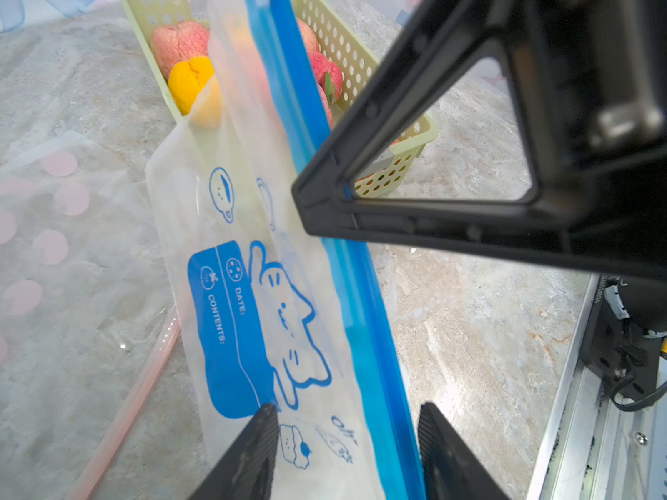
fingertips → the bag near (x=259, y=303): 2.8in
